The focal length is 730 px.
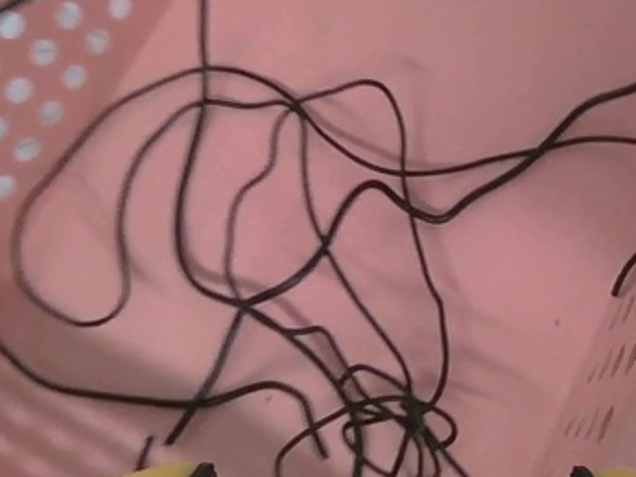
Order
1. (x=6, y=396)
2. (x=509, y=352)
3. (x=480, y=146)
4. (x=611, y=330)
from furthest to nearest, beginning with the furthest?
1. (x=6, y=396)
2. (x=480, y=146)
3. (x=509, y=352)
4. (x=611, y=330)

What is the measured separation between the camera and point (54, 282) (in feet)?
0.854

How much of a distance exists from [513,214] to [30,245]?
168mm

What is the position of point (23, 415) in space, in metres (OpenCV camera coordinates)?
(-0.096, 0.058, 0.249)

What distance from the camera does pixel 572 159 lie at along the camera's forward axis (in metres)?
0.220

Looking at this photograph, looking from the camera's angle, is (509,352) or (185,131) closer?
(509,352)

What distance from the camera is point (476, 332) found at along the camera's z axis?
0.214 metres

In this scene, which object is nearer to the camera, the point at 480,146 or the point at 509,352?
the point at 509,352

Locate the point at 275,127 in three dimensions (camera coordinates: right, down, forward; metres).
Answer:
(-0.014, -0.038, 0.253)

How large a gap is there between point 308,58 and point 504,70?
6.9 centimetres

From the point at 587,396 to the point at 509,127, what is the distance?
9.2 cm

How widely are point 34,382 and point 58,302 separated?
0.088ft

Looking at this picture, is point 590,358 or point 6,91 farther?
point 6,91

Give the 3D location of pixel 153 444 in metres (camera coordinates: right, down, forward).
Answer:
(-0.051, 0.064, 0.234)

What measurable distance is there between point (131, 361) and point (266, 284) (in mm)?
51

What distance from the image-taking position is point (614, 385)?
5.80 inches

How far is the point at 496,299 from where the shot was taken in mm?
215

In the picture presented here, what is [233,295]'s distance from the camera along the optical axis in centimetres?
24.0

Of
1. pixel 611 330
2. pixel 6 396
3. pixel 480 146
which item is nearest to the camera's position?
pixel 611 330

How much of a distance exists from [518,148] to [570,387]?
0.249ft

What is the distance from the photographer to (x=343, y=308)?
9.00 inches

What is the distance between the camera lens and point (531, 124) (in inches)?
8.94

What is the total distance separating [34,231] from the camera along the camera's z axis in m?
0.267
